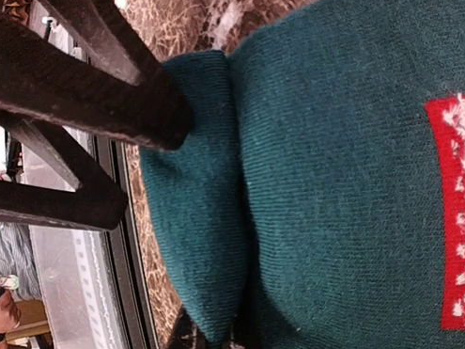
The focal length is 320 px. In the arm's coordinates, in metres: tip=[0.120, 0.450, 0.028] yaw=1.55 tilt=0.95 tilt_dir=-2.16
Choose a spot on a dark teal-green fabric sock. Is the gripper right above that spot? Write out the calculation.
Dark teal-green fabric sock: pixel (315, 150)
Going straight down, the gripper lands at: (234, 307)
Error right in the image ≈ 0.021 m
Error up in the image ≈ 0.042 m
Image right, in the arm's axes = (cos(yaw), sin(yaw)) = (cos(1.55), sin(1.55)) = (0.021, 1.000)
Image up, in the arm's axes = (-sin(yaw), cos(yaw)) = (-1.000, 0.021)
Move = error right × image right + error up × image up = 0.021 × (0.021, 1.000) + 0.042 × (-1.000, 0.021) = (-0.042, 0.022) m
New position = tip + move = (0.120, 0.450) + (-0.042, 0.022) = (0.078, 0.472) m
Length of the move = √((-0.042)² + 0.022²) = 0.047 m
Lined up (within 0.02 m)? 0.047 ≥ 0.02, so no
